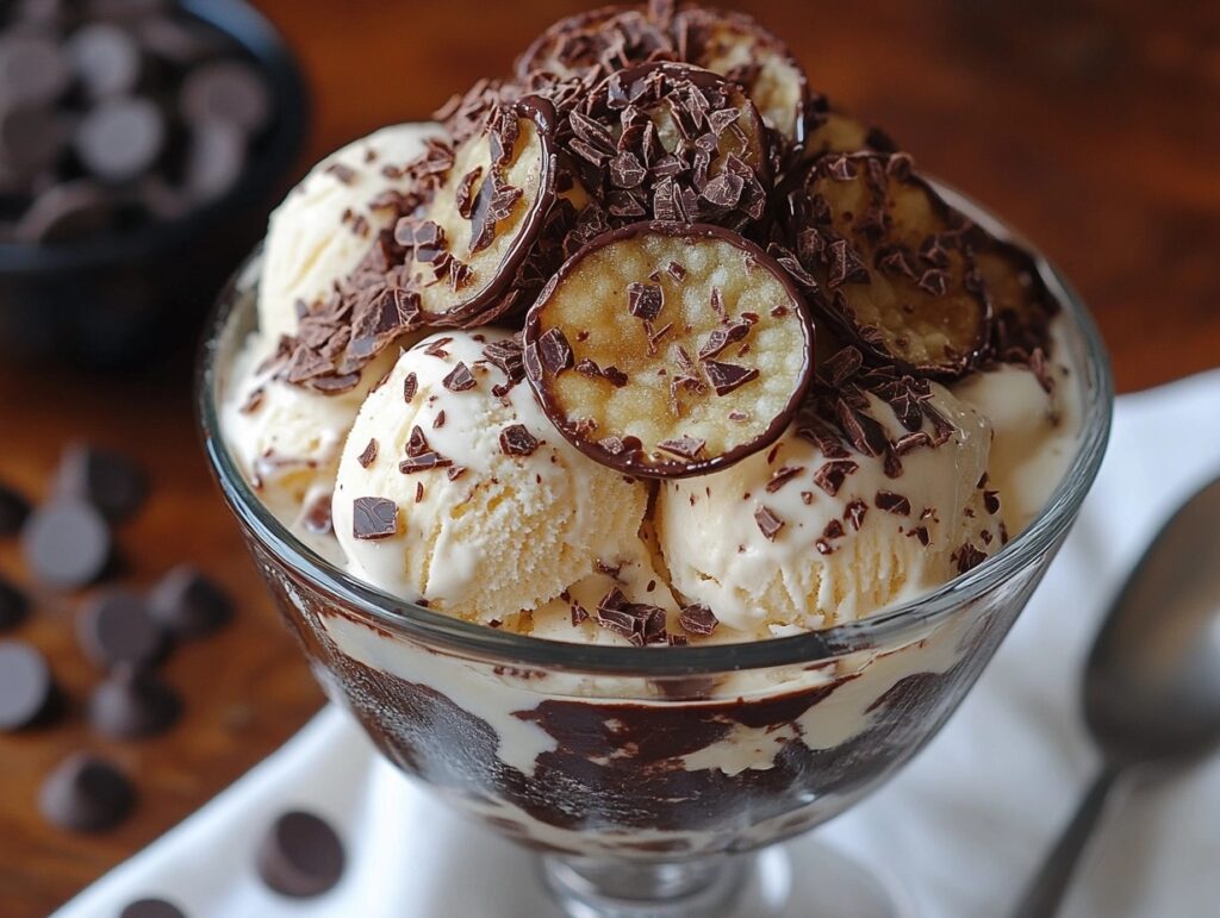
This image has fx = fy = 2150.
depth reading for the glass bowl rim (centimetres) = 24.2
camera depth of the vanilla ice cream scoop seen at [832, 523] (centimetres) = 25.2
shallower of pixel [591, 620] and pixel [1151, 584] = pixel [591, 620]
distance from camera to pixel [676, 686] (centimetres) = 24.5
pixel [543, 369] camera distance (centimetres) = 25.2
